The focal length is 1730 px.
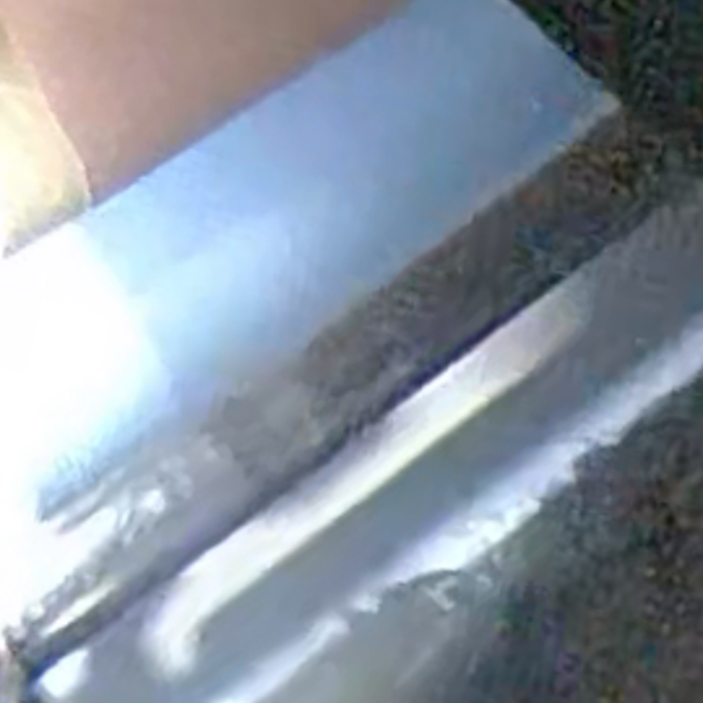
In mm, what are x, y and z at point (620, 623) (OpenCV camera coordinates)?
(175, 176, 1134)

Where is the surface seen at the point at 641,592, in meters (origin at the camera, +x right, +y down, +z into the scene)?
(0.190, 0.157, 1.144)

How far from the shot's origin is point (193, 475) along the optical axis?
2.968 feet

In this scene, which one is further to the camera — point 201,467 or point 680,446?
point 680,446

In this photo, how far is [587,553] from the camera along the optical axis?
3.645 ft

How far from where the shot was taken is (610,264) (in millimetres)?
1108

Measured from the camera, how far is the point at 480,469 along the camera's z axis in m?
1.096

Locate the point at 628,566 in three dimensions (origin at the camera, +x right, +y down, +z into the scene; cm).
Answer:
(18.0, 13.9, 113.3)

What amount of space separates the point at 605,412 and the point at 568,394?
26mm

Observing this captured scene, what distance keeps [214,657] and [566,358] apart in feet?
0.945

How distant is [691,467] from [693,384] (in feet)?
0.210

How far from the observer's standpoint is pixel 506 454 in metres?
1.095

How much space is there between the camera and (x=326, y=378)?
98.0 centimetres

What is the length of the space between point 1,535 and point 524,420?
0.350 metres

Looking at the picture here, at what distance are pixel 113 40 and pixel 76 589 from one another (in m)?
0.302

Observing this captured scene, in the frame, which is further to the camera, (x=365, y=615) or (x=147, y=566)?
(x=365, y=615)

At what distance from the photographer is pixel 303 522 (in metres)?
1.069

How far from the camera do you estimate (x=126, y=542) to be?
2.914ft

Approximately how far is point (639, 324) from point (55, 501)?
396 millimetres

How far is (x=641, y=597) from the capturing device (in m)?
1.144

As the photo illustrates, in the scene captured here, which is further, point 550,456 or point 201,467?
point 550,456
